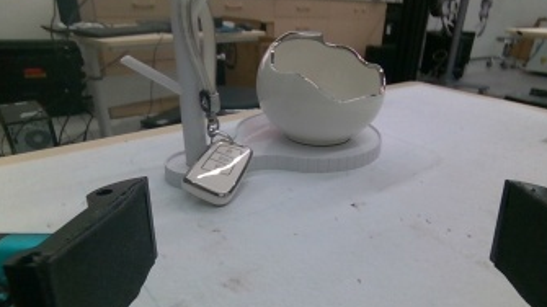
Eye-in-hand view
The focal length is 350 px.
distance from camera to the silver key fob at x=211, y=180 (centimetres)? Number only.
28.2
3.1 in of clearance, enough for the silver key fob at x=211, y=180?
yes
